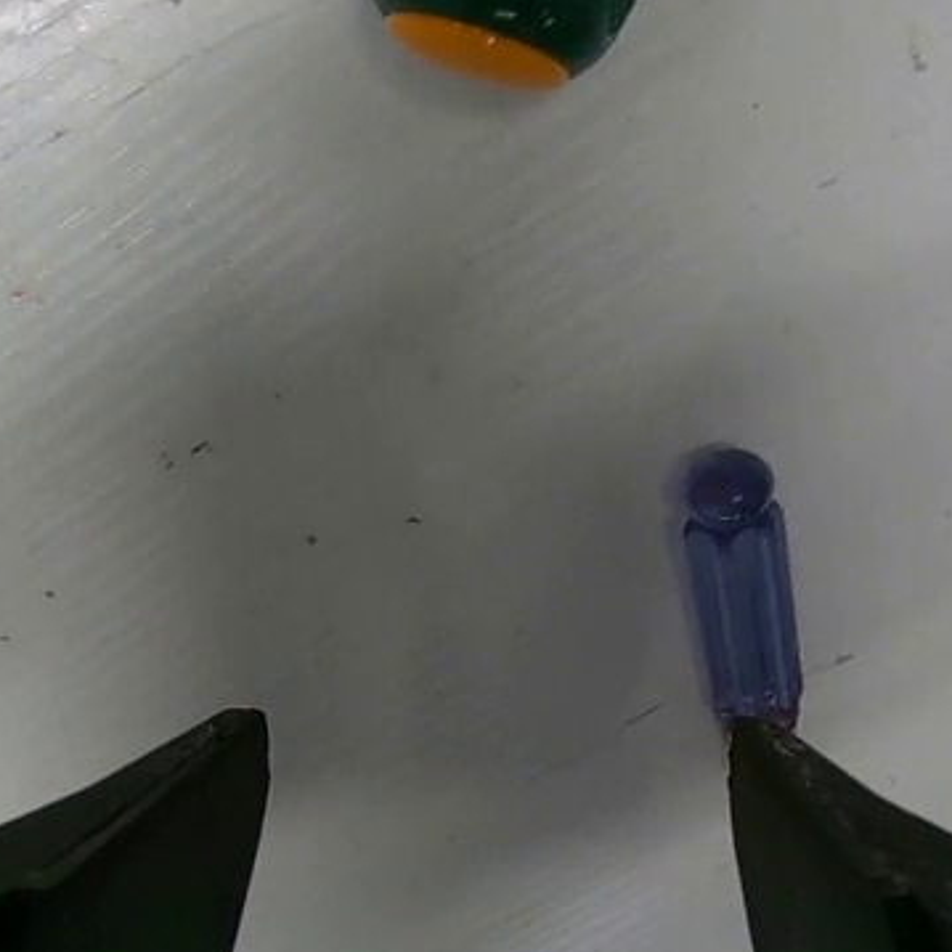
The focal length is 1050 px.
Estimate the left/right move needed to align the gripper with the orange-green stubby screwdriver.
0.3 cm right.
